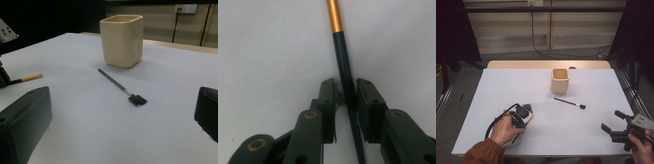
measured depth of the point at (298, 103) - 11.2 cm
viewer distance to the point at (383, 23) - 9.9 cm
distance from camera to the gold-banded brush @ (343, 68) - 10.1 cm
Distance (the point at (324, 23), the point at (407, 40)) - 5.8 cm
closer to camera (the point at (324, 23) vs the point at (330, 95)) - the point at (330, 95)
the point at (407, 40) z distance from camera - 10.1 cm
